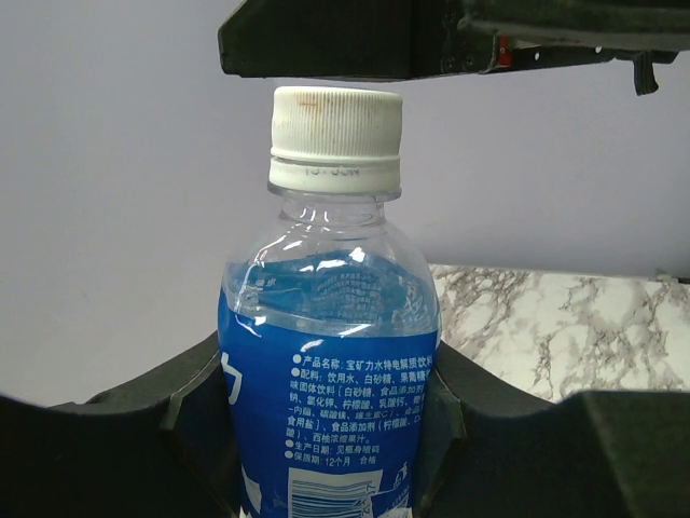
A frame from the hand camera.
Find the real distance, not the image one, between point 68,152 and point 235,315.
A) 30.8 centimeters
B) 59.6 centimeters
B) 59.6 centimeters
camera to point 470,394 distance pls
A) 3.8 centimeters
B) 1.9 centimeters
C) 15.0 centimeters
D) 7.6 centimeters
D) 7.6 centimeters
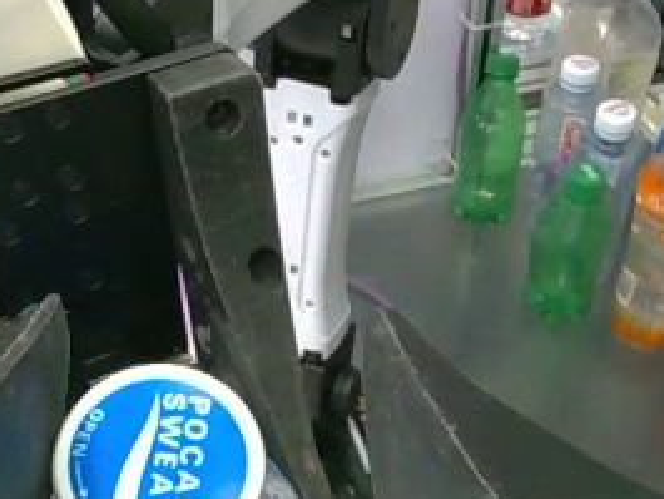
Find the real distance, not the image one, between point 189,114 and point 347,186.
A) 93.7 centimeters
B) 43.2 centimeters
B) 43.2 centimeters
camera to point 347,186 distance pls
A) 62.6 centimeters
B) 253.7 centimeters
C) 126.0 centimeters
A) 62.6 centimeters
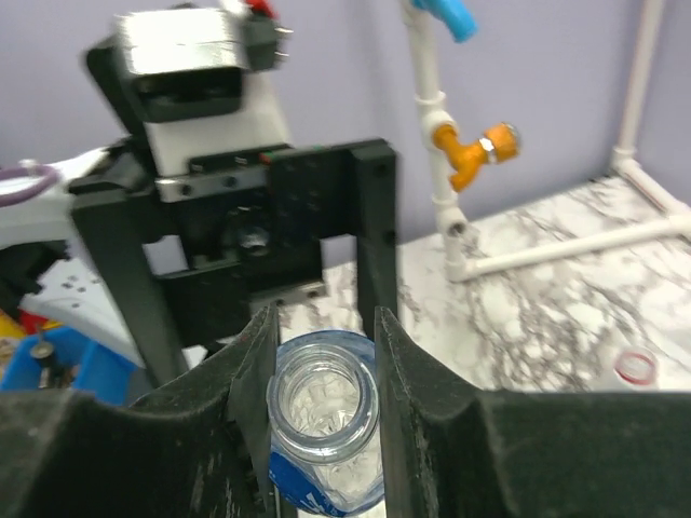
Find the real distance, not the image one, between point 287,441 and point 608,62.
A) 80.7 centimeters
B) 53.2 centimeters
A) 80.7 centimeters
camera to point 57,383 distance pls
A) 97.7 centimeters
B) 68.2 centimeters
B) 68.2 centimeters
